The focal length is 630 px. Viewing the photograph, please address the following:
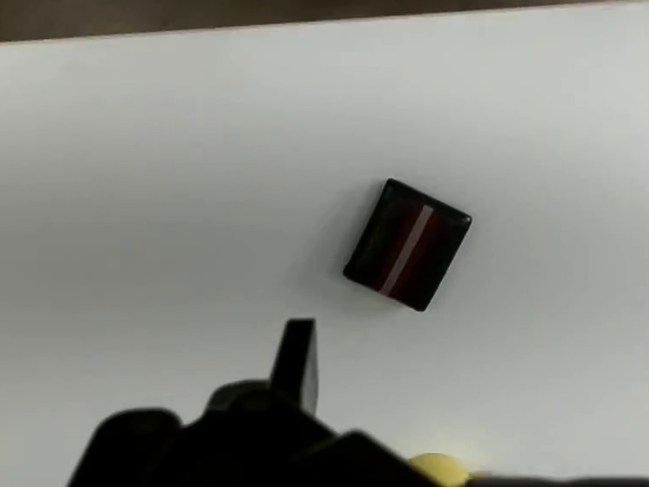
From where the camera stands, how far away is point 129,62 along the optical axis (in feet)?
1.90

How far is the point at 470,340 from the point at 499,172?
174 mm

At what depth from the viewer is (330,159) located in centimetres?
59.5

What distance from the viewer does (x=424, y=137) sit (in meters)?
0.59

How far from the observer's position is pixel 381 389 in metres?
0.66

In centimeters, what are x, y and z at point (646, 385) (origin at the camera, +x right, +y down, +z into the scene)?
(34.7, 15.3, 65.1)

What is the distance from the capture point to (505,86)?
574 millimetres

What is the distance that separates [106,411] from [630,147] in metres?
0.59

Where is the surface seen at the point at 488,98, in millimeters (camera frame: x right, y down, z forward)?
(151, -133, 577)

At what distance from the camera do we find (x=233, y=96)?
0.58 metres

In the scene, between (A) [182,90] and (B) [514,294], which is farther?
(B) [514,294]

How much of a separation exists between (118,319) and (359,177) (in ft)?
0.92

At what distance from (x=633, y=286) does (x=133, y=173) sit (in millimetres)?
503

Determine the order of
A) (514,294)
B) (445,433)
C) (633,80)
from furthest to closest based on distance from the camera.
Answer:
1. (445,433)
2. (514,294)
3. (633,80)

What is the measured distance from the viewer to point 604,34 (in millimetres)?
560

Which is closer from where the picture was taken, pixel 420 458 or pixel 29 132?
pixel 29 132

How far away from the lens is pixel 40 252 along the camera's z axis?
0.63 meters
